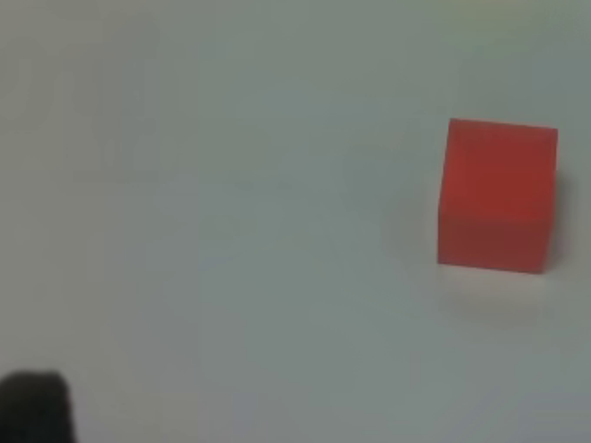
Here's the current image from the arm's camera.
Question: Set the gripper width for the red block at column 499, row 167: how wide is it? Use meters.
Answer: 0.039m

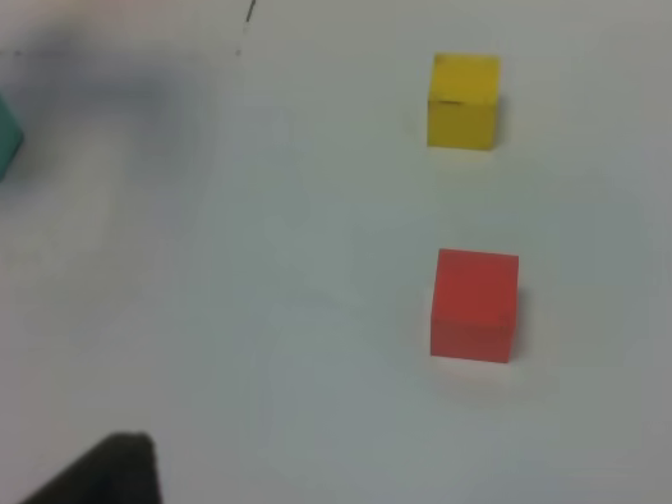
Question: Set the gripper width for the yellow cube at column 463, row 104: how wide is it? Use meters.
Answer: 0.040m

